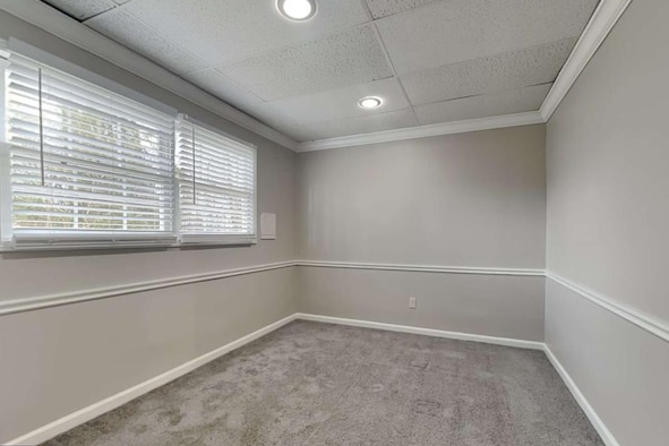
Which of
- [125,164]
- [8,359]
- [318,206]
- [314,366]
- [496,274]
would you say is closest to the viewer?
[8,359]

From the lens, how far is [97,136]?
1.94 m

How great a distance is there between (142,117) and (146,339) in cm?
164

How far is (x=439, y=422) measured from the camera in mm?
1797

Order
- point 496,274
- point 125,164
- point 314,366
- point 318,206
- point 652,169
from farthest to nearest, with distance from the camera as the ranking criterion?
point 318,206, point 496,274, point 314,366, point 125,164, point 652,169

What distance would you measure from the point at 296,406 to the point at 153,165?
2.04m

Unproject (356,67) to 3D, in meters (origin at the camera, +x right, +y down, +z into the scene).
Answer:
(0.16, -1.16, 2.19)

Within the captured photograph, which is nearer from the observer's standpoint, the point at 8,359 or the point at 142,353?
the point at 8,359

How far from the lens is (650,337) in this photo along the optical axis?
4.06ft

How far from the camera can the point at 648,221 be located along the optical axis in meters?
1.27

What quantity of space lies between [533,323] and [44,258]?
3.97 m

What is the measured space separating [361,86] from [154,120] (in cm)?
166

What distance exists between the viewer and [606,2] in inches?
59.2

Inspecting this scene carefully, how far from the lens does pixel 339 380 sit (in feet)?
7.66

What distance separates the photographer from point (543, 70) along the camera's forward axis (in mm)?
2188

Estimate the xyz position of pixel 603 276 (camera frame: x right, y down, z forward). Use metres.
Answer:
(1.59, 0.32, 1.67)

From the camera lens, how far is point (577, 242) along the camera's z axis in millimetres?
2080

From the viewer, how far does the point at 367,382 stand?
2316 millimetres

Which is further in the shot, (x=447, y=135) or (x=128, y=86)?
(x=447, y=135)

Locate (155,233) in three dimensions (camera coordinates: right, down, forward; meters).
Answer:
(-1.35, 0.08, 2.26)

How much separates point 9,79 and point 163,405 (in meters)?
2.10

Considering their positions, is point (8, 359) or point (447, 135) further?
point (447, 135)

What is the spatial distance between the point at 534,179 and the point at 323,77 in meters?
2.34
